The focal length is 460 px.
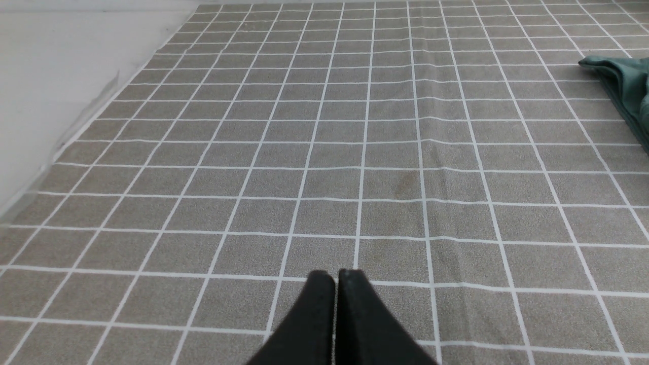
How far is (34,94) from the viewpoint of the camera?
528 millimetres

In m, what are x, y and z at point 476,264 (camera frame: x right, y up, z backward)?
(0.097, -0.049, -0.295)

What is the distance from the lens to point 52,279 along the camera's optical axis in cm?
30.8

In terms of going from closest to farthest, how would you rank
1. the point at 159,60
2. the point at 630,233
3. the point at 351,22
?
the point at 630,233 < the point at 159,60 < the point at 351,22

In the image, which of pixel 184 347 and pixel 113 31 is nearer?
pixel 184 347

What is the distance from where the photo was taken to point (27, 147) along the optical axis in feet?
1.438

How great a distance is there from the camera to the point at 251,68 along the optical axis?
548 mm

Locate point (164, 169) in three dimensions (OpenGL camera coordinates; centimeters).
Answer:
(-14.0, 1.7, -39.8)

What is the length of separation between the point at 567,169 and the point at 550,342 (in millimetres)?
166

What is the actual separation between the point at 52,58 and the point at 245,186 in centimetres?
41.9

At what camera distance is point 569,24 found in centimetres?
59.2

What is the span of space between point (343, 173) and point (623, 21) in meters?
0.472

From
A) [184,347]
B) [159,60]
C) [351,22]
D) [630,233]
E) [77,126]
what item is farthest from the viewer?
[351,22]

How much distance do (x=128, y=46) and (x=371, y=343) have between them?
0.653 m

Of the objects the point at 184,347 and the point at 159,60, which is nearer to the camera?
the point at 184,347

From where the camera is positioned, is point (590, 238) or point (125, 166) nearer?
point (590, 238)

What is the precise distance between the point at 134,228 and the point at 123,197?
0.042 meters

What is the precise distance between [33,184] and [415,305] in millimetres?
333

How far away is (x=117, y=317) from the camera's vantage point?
0.280 m

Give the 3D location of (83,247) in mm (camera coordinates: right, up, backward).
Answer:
(-174, -42, -329)

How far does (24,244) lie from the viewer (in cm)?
33.5

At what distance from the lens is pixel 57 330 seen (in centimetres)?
27.5

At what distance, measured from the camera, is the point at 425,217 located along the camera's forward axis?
332mm
